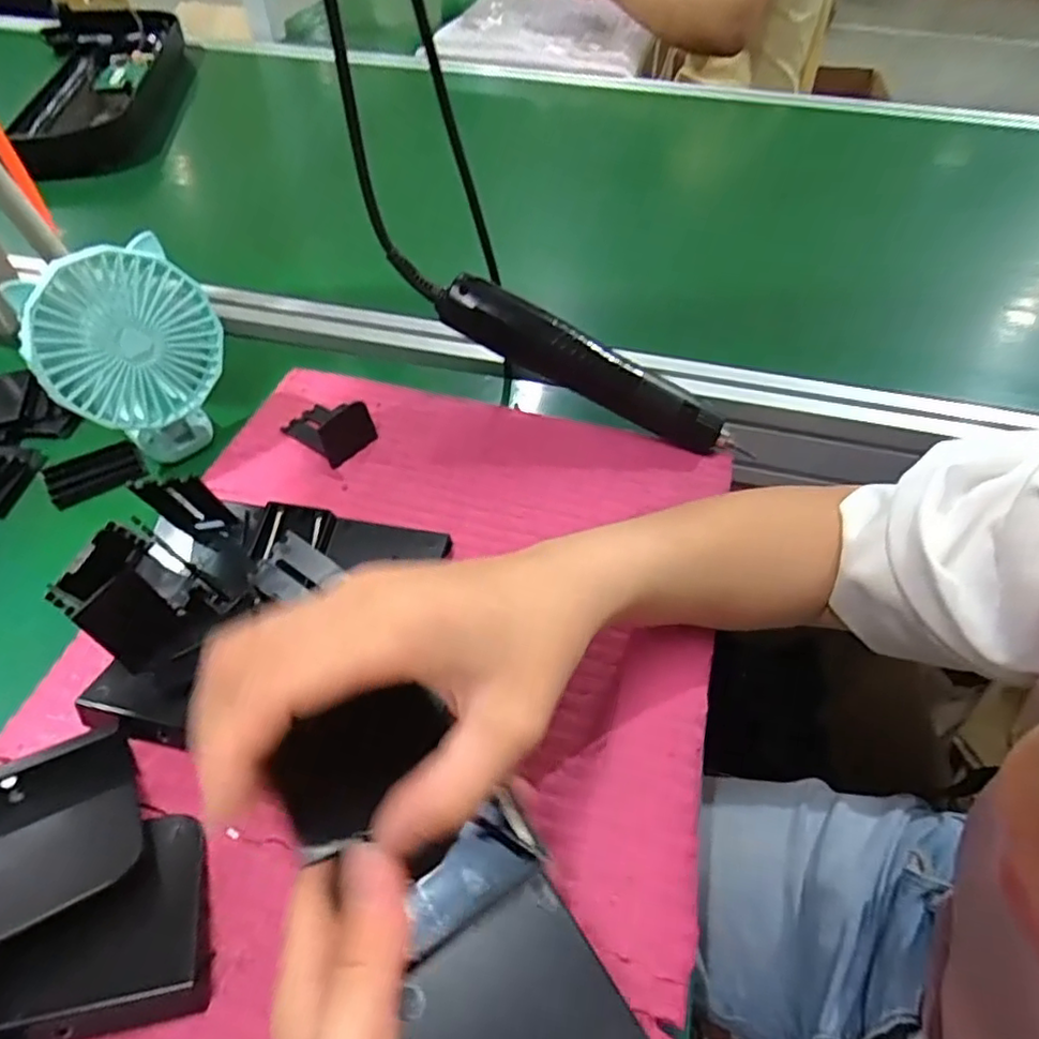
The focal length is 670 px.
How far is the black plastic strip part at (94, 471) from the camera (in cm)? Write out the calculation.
Endpoints: (47, 491), (140, 454)
Physical size ≈ 6.5 cm
Size in pixels = √((140 − 47)² + (491 − 454)²) = 100 px
Distance = focal length × physical size ÷ size in pixels = 670 × 6.5 ÷ 100 = 43.5 cm
